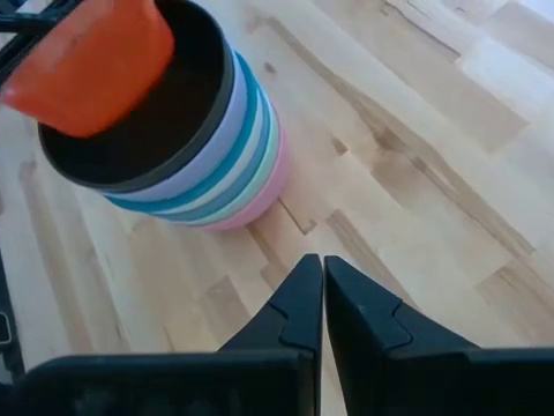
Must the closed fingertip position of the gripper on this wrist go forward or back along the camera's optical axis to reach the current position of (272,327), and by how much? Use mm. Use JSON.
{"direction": "back", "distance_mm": 43}

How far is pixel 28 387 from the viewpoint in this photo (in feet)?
0.12

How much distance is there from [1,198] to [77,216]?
0.574 ft

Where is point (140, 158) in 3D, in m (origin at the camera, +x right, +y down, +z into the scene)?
(-0.092, -0.033, 0.260)

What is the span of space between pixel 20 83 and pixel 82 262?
315 millimetres

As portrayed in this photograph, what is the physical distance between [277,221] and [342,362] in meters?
0.30

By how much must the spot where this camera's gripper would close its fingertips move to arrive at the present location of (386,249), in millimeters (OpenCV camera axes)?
(81, 18, 223)

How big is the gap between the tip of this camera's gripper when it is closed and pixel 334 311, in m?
0.02

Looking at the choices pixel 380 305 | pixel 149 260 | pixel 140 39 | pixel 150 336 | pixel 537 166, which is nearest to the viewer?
pixel 380 305

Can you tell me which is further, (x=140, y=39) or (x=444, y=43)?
(x=444, y=43)

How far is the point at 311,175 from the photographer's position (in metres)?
0.39

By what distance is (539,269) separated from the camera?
0.28 metres

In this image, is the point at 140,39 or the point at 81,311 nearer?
the point at 140,39

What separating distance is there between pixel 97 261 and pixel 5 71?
0.45 meters

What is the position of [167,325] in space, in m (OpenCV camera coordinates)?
(-0.113, 0.122, 0.397)

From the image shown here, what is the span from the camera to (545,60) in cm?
32.6

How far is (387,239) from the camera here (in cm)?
33.4

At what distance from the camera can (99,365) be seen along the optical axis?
35mm

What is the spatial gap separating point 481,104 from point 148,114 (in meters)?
0.29

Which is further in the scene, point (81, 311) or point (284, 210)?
point (81, 311)

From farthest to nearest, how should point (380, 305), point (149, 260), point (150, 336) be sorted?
point (149, 260), point (150, 336), point (380, 305)

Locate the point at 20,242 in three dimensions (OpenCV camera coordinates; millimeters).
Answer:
(-352, 47, 532)

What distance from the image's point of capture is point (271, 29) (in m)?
0.47

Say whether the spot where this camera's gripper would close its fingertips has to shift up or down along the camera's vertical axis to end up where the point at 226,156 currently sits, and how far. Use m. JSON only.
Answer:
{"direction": "up", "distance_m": 0.055}

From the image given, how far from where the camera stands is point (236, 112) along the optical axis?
0.26 meters

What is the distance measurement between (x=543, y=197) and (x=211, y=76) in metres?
0.28

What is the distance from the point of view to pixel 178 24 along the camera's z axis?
10.75 inches
